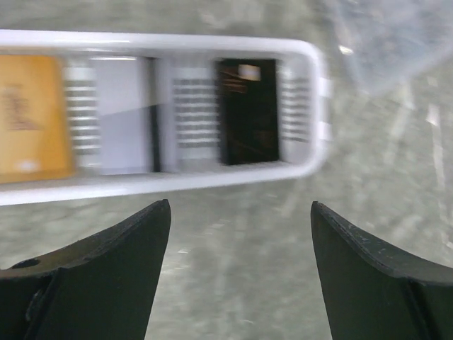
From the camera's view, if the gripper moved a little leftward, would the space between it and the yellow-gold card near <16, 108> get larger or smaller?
smaller
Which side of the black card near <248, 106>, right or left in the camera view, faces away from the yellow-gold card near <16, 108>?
right
